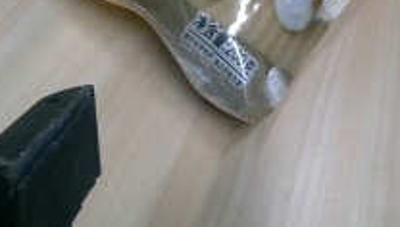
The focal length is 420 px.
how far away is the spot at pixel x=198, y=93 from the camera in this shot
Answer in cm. 16.4 centimetres
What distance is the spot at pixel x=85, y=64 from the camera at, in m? 0.170 metres
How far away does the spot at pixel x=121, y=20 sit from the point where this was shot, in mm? 184 millimetres
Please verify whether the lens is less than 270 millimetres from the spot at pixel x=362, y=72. Yes
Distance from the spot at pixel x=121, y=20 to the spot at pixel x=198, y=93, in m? 0.051 metres
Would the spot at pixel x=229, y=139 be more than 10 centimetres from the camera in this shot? Yes
